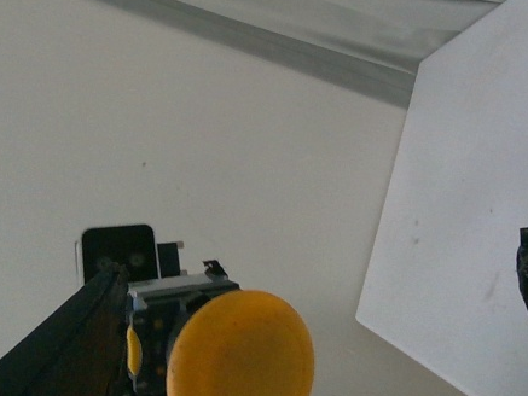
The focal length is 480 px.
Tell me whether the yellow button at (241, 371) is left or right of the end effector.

left

